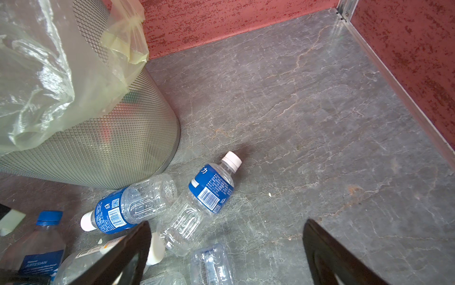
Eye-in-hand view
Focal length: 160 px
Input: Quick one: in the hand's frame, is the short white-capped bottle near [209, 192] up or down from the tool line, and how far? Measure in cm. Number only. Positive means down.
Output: 8.6
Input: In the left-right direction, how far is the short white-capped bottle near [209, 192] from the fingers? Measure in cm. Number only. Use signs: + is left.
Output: 2.1
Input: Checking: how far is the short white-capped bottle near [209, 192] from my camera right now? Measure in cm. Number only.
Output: 23.7
